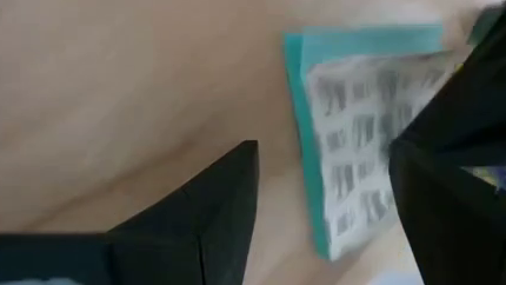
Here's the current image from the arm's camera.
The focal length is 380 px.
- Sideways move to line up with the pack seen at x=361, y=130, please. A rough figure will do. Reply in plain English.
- In the left-right direction, the pack seen at x=361, y=130 is displaced from the claw by 2 centimetres to the right.
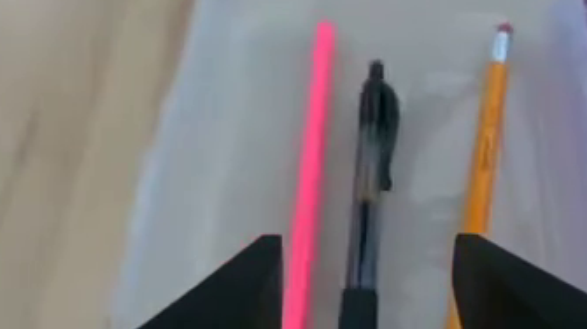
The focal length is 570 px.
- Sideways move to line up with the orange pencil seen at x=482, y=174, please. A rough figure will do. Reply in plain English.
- In the left-right direction, the orange pencil seen at x=482, y=174 is displaced from the claw by 5 centimetres to the right.
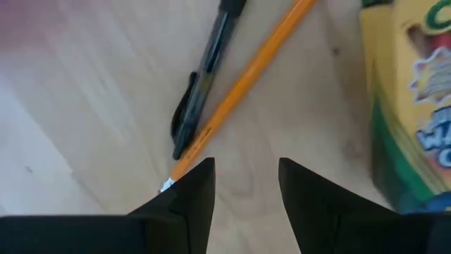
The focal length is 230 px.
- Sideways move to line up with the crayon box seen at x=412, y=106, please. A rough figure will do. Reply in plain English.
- In the left-right direction, the crayon box is displaced from the claw by 7 centimetres to the right.
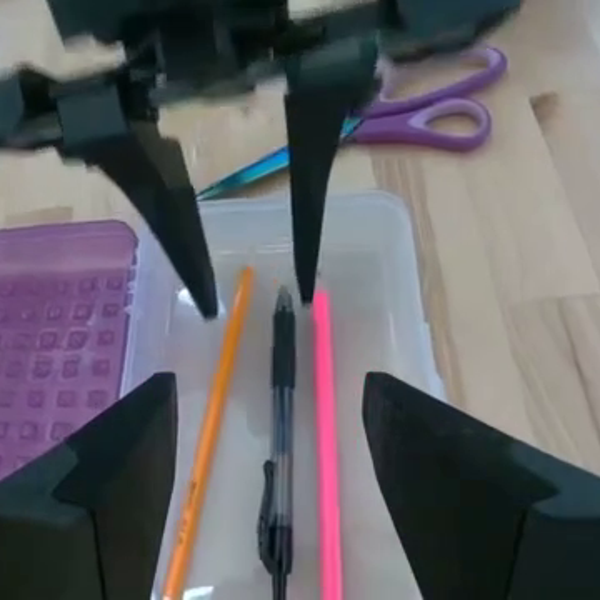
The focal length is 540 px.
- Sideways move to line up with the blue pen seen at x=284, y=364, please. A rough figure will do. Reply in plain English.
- In the left-right direction, the blue pen seen at x=284, y=364 is displaced from the claw by 2 centimetres to the right.
